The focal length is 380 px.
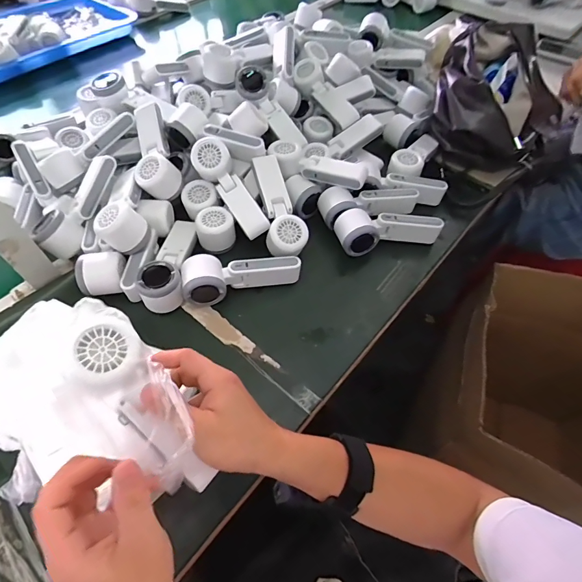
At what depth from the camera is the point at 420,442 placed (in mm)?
1182

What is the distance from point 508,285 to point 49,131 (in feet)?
3.32

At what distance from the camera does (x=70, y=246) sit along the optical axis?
56.3 cm

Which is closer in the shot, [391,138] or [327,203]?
[327,203]

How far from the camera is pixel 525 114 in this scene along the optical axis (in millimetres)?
636

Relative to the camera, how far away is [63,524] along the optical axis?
247 millimetres

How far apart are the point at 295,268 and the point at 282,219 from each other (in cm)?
7.6

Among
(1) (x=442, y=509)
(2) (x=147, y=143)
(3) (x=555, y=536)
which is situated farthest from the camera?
(2) (x=147, y=143)

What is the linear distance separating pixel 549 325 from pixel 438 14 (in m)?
0.97

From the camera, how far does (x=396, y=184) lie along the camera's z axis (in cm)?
64.9

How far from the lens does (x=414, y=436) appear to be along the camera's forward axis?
46.94 inches

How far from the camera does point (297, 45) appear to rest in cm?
76.2

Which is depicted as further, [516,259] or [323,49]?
[516,259]

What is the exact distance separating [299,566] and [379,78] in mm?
880

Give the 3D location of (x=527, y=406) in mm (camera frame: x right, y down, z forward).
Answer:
(719, 350, 1144)

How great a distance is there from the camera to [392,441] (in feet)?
4.00

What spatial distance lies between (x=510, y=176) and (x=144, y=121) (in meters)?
0.63

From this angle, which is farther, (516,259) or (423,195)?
(516,259)

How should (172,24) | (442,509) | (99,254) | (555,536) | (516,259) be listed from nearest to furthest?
(555,536) → (442,509) → (99,254) → (516,259) → (172,24)

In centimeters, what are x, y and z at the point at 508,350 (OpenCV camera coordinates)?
(61.1, 16.7, 105.6)

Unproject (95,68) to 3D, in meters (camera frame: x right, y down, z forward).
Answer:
(-0.518, -0.591, 0.999)

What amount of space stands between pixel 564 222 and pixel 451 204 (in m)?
0.37

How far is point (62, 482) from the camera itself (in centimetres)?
25.7
